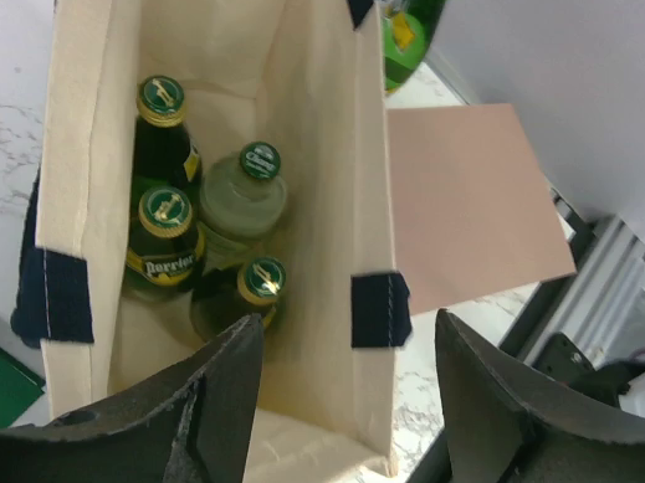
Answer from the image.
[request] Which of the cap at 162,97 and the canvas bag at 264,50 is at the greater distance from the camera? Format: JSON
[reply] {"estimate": "canvas bag"}
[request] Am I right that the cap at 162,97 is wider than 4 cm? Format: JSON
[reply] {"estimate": false}
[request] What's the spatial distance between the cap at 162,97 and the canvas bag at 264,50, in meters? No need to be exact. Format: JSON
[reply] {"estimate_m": 0.16}
